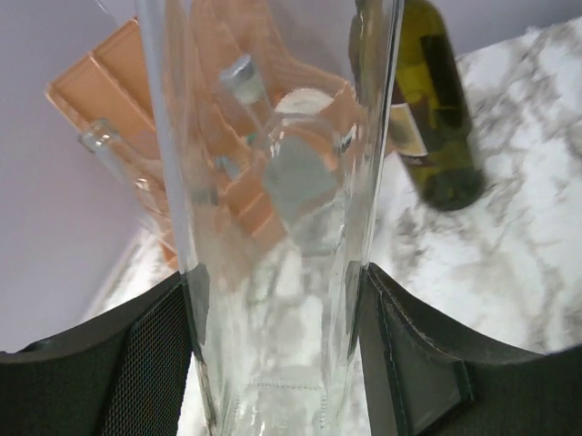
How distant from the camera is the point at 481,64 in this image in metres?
0.55

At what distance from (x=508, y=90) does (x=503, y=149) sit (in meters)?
0.11

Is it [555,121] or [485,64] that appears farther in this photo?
[485,64]

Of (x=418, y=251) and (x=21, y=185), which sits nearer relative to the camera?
(x=418, y=251)

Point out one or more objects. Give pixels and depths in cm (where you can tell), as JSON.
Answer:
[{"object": "wine bottle", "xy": [272, 273]}, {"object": "dark green bottle", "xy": [436, 119], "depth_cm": 33.7}]

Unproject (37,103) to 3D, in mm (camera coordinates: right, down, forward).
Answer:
(-414, -188, 647)

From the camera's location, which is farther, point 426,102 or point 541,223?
point 541,223

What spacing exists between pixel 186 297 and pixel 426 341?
2.78 inches

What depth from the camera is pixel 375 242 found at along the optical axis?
0.44 metres

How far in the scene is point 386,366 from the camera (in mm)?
91

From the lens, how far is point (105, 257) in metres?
0.71

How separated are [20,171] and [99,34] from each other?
1.037ft

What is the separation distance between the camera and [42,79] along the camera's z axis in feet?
2.16

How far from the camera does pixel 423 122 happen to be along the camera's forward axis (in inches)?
13.29

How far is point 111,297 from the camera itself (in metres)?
0.66

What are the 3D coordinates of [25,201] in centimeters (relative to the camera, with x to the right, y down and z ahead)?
(-41.3, -2.6, 61.3)

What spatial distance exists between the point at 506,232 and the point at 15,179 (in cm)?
67.5

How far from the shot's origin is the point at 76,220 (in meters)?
0.67
